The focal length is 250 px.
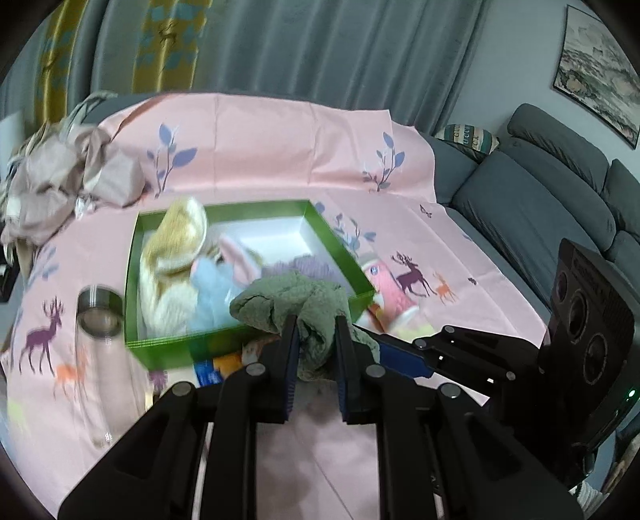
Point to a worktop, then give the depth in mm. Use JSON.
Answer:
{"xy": [279, 447], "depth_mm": 179}

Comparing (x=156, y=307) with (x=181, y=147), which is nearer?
(x=156, y=307)

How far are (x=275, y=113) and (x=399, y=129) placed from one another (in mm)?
412

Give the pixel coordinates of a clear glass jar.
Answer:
(100, 315)

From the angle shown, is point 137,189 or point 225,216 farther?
point 137,189

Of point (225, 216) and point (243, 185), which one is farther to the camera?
point (243, 185)

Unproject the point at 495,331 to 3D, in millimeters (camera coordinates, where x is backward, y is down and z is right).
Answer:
(-372, 135, 336)

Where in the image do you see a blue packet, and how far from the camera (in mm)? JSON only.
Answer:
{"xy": [208, 369], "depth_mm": 200}

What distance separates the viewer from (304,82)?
0.814m

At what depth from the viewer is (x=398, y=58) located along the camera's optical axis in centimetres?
84.7

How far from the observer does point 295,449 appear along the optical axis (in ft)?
0.597

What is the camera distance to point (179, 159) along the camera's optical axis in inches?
17.09

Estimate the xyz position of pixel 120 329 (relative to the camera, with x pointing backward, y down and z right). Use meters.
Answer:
(-0.203, 0.078, -0.230)

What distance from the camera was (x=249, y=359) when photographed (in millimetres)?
196

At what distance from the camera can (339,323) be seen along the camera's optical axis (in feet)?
0.362

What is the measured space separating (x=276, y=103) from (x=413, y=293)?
52.6 centimetres

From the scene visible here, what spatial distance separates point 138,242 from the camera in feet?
0.815

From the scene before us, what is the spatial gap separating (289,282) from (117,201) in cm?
41.9

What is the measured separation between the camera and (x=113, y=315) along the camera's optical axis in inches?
7.11

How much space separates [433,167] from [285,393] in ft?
2.902
